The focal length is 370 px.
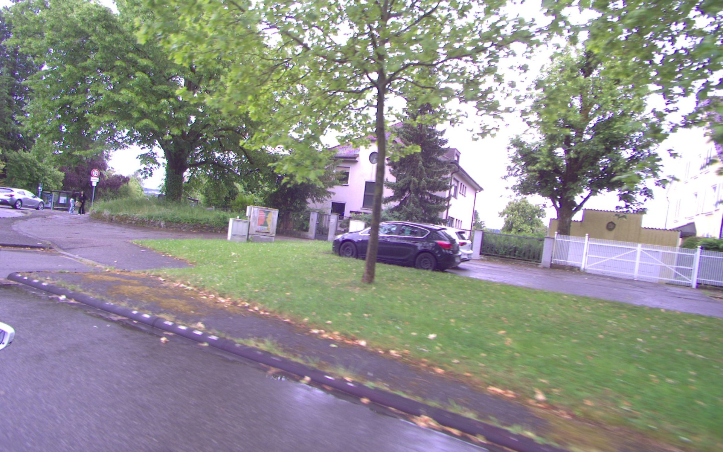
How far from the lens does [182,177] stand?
80.3ft

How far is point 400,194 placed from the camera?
24762 mm

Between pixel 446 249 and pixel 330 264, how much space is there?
11.4ft

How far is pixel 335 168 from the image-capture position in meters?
28.7

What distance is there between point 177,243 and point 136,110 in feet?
22.5

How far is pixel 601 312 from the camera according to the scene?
7.29 metres

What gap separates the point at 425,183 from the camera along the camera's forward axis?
22437 mm

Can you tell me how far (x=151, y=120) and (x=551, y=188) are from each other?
1947 cm

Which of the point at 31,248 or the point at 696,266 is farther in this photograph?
the point at 696,266

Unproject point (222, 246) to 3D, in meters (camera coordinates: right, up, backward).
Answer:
(-4.66, -0.33, -12.33)

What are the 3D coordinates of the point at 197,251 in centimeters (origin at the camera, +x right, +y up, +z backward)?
(-505, -43, -1135)

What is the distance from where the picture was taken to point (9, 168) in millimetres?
46481

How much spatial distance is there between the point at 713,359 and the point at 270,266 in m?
8.36

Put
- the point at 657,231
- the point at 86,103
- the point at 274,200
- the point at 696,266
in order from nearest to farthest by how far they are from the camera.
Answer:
the point at 696,266 < the point at 86,103 < the point at 657,231 < the point at 274,200

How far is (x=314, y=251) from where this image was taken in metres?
12.3

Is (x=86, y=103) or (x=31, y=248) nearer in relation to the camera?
(x=31, y=248)

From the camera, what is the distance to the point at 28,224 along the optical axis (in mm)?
14546

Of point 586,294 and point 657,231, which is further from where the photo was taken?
point 657,231

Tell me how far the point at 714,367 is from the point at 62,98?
79.9 feet

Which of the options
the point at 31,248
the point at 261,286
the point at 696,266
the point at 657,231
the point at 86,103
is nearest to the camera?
the point at 261,286

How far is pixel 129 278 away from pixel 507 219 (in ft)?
210

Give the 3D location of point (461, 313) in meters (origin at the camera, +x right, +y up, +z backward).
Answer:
(1.67, -1.27, -6.33)

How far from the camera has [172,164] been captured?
23.5 m
